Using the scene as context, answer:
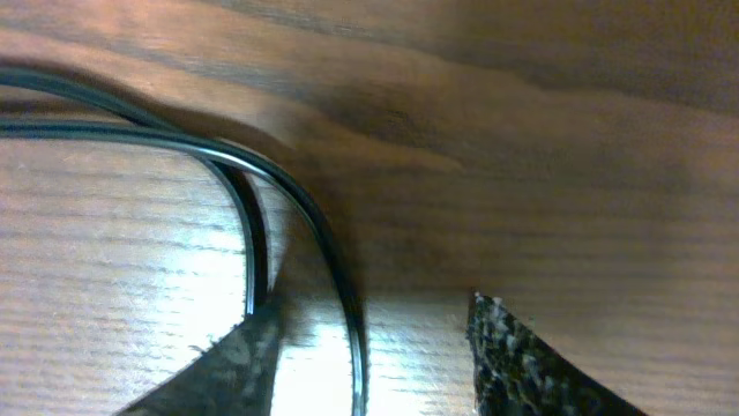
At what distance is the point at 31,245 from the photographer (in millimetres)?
93

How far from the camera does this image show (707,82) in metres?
0.086

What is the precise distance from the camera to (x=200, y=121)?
87mm

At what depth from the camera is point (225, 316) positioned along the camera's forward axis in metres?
0.098

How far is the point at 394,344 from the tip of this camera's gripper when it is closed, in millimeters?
9

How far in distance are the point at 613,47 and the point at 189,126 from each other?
9.9 cm

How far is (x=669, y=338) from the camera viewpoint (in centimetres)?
9.9

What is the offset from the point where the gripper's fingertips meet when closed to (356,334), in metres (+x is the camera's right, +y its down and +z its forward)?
(-0.002, -0.001, 0.003)

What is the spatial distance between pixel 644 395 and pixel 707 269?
0.126ft

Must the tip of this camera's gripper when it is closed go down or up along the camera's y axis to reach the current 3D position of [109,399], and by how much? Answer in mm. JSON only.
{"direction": "down", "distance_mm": 19}

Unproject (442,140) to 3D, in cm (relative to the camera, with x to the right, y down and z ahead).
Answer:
(1.8, -1.6, 8.8)

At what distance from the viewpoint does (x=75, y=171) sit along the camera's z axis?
0.294 feet

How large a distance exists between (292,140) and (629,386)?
0.112 meters

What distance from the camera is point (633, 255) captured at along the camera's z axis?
0.310ft

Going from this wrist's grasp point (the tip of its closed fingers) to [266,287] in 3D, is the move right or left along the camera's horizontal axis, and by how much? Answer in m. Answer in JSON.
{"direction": "left", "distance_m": 0.025}

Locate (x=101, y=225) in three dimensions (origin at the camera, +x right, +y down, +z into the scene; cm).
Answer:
(-6.6, 0.5, 9.3)

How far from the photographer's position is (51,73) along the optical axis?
0.085 metres

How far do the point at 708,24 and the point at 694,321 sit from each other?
7.3cm

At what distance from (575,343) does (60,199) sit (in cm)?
13.7

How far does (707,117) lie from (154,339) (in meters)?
0.148

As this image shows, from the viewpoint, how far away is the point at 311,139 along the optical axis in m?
0.088

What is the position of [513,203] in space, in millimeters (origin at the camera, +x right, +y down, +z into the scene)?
(36, -1, 92)
